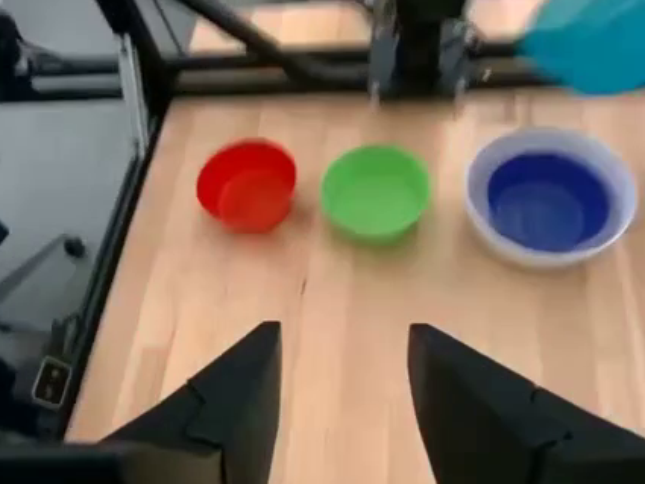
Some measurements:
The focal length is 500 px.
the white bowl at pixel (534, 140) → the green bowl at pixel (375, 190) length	17.7 centimeters
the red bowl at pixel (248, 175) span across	11.4 centimeters
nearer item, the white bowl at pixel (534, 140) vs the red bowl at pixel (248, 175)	the white bowl
